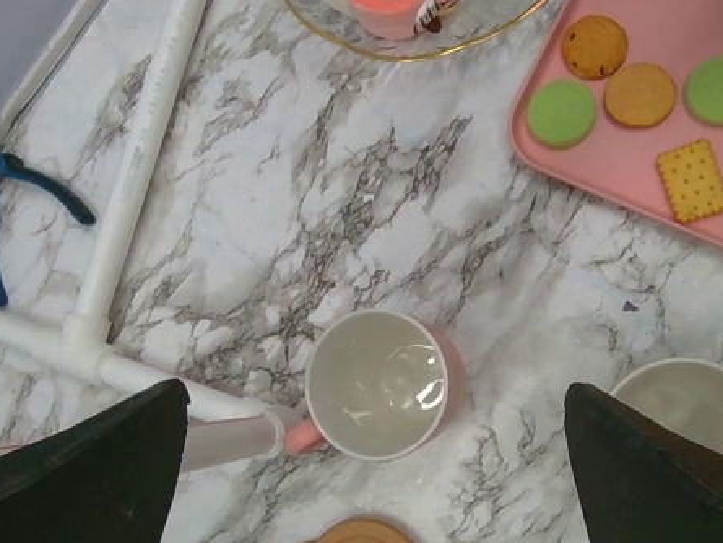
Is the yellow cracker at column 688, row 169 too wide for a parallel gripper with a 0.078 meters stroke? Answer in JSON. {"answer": false}
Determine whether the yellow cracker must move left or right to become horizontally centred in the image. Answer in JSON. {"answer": "left"}
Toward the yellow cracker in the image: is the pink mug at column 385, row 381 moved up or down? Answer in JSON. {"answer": "up"}
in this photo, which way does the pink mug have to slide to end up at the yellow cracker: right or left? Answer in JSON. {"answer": "right"}
